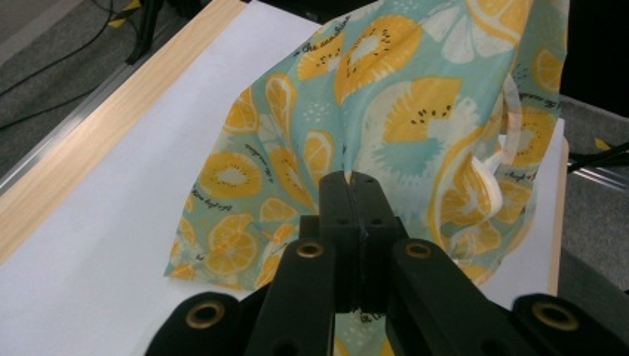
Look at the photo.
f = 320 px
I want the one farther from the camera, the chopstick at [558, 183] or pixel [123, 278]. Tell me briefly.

No chopstick in view, so I can't say.

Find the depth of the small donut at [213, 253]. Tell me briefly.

The camera can't see the small donut from here.

Where in the image can you see the bag?

[386, 125]

Let me know the depth of pixel [411, 195]. Tell me briefly.

Maybe 10.8 cm.

